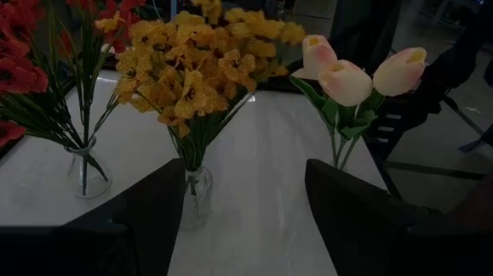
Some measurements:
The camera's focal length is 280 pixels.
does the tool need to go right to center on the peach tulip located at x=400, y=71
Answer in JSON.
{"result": true}

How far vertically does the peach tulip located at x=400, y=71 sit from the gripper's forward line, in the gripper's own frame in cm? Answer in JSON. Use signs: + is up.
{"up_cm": 2.1}

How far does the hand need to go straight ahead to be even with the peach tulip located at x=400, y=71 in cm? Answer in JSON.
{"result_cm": 12.7}

